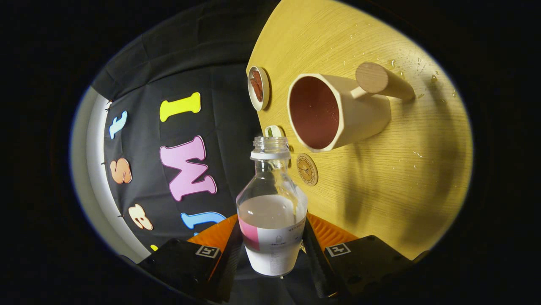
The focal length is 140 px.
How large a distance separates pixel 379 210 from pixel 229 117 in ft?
2.480

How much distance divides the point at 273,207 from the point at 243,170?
0.620m

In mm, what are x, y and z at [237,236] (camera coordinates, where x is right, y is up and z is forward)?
(-32, -77, 98)

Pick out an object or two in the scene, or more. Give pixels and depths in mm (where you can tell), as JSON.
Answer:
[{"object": "coaster", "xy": [307, 169], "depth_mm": 343}, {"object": "bench", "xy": [402, 169]}, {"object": "bottle", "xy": [271, 207], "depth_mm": 94}, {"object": "cup", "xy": [338, 111]}]

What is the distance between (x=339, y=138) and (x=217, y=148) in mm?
670

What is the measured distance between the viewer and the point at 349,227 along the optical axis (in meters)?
0.238

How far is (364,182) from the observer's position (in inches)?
7.39

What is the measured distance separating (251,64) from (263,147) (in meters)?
0.657

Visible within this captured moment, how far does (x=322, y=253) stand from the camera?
0.066 meters

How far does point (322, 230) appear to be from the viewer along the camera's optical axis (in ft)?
0.323

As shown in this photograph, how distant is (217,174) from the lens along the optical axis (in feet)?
2.159

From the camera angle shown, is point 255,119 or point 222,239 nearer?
point 222,239

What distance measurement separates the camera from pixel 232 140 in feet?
2.253

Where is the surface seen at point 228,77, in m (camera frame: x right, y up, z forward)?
(-0.288, 0.584, 0.701)

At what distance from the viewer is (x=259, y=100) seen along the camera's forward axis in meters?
0.534

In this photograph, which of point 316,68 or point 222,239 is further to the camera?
point 316,68

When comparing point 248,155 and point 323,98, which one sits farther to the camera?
point 248,155

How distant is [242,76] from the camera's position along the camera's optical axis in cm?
72.5
